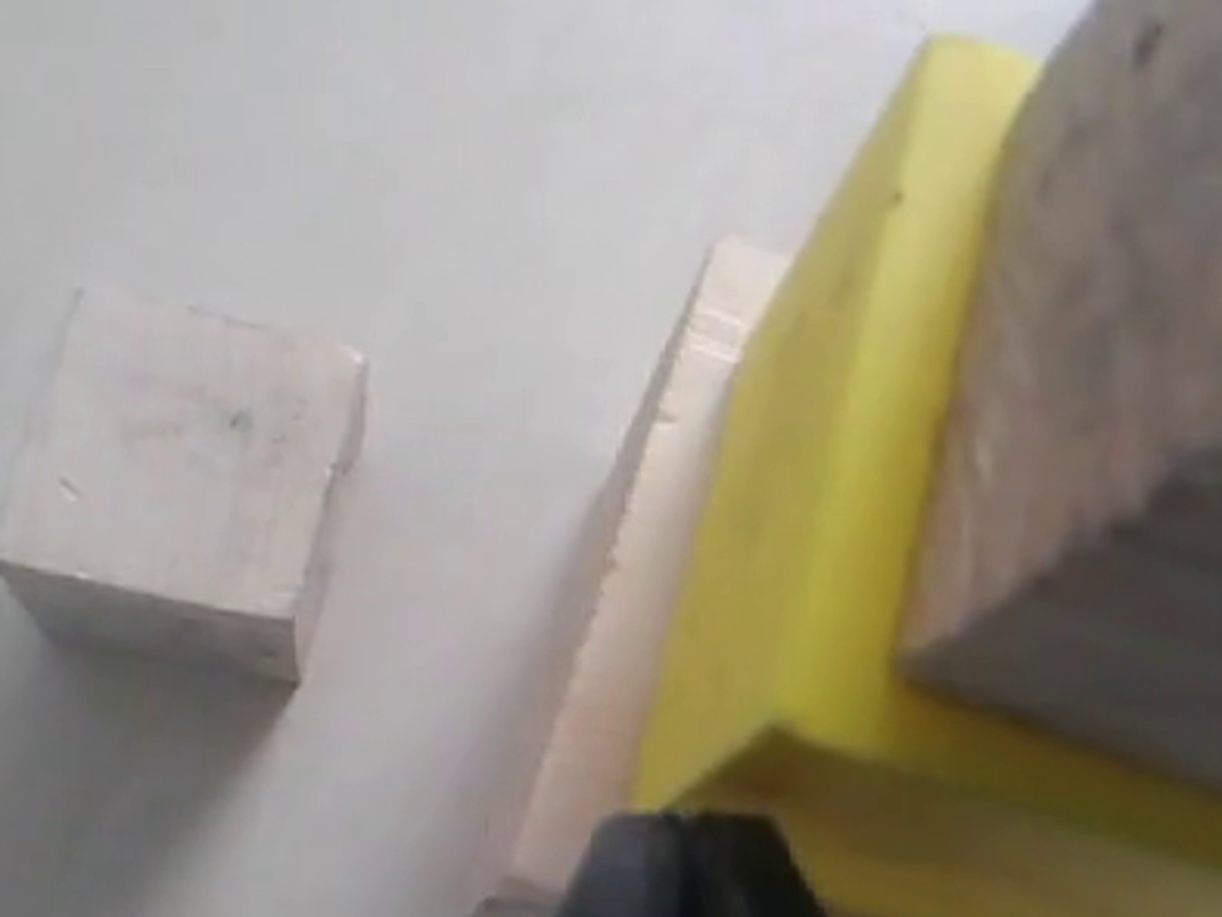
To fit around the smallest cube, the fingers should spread 39 millimeters.
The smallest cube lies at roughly 200 millimeters from the camera.
